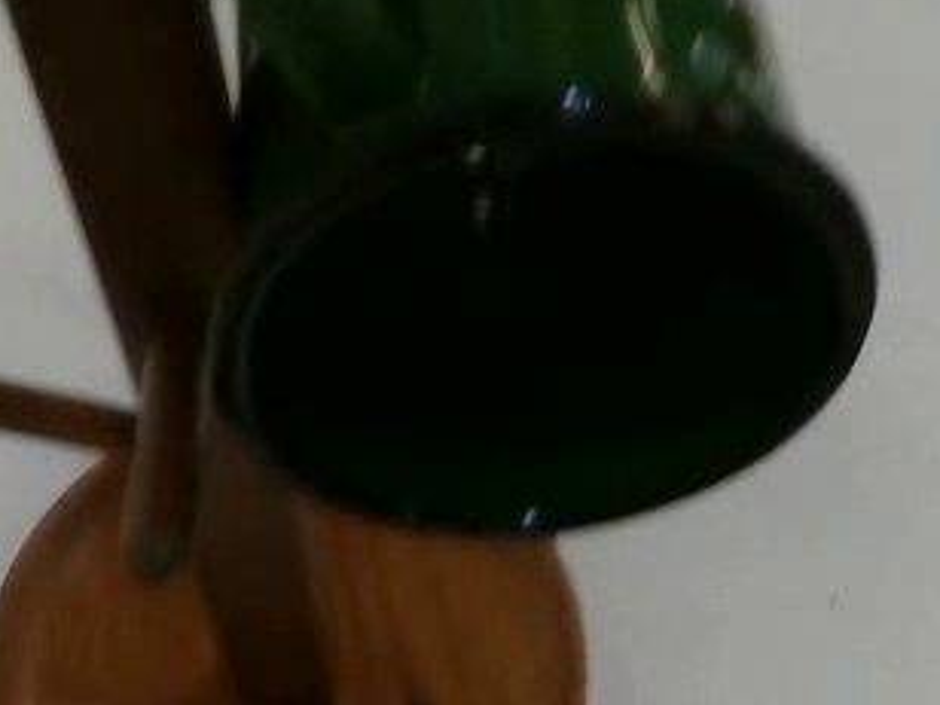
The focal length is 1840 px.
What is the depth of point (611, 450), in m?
0.282
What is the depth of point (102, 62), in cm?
22.8
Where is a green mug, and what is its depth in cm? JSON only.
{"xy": [547, 285], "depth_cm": 27.4}
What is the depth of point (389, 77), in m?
0.222
